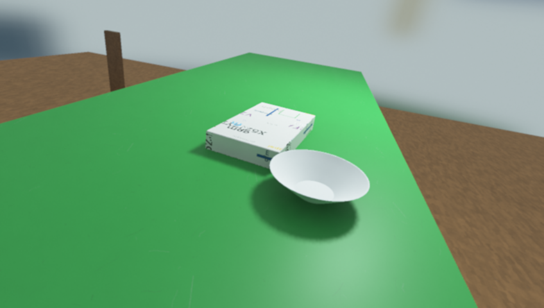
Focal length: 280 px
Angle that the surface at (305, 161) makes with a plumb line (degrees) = 50
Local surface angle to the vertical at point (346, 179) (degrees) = 50
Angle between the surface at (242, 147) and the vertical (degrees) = 0
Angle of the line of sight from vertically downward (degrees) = 64
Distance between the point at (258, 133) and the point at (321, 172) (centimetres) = 10
